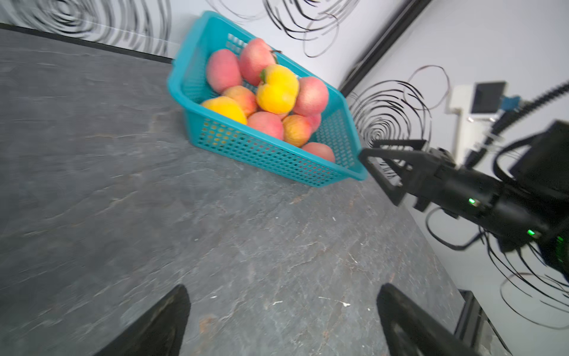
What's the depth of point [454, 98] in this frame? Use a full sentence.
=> The camera sees point [454, 98] at a depth of 233 millimetres.
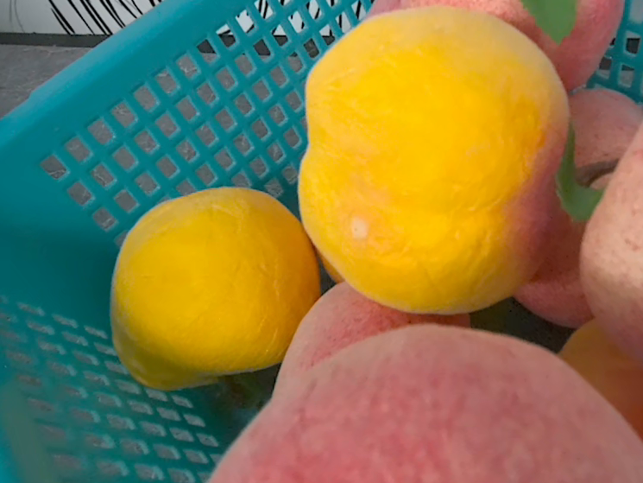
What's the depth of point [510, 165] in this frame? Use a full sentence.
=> The camera sees point [510, 165] at a depth of 128 millimetres.
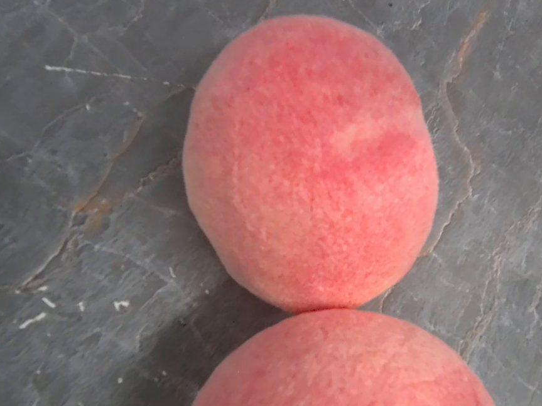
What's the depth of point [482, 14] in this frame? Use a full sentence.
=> The camera sees point [482, 14] at a depth of 247 millimetres.
